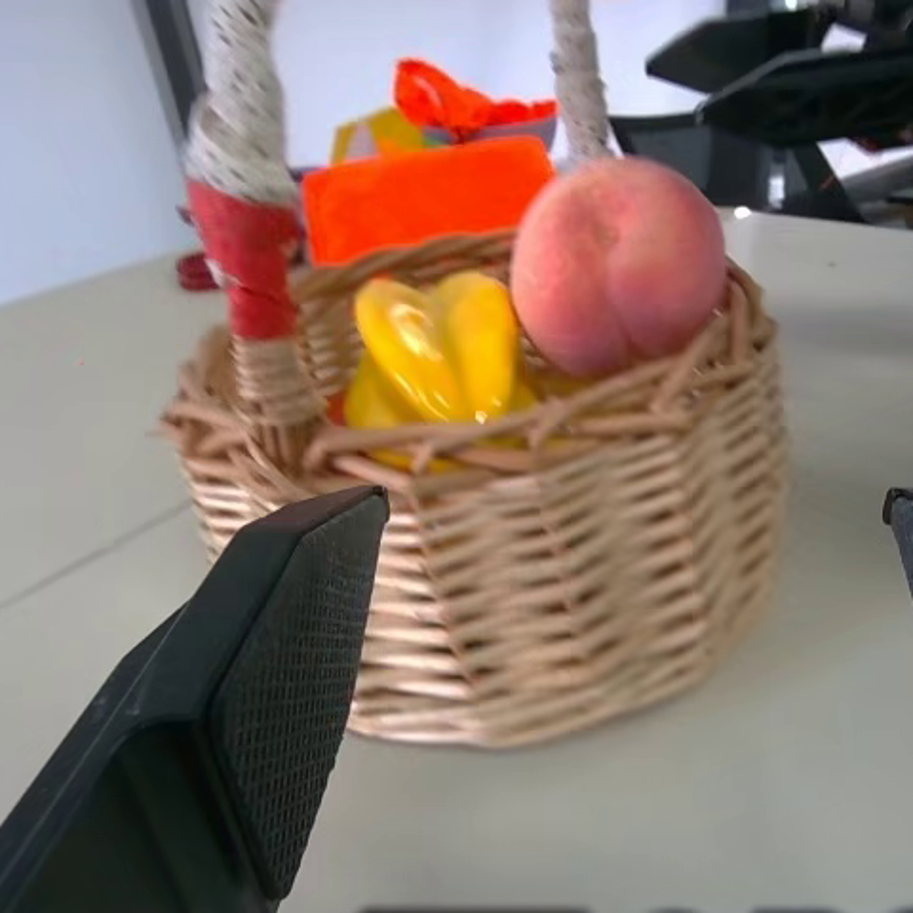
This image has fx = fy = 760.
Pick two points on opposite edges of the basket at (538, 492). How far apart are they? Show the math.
Physical span ≈ 17.5 cm
Edges: (184, 471), (784, 508)
Apparent span = sqrt((784 - 184)^2 + (508 - 471)^2) = 601 px
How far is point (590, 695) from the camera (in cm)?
21.3
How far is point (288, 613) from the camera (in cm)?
7.1
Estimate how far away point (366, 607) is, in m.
0.096
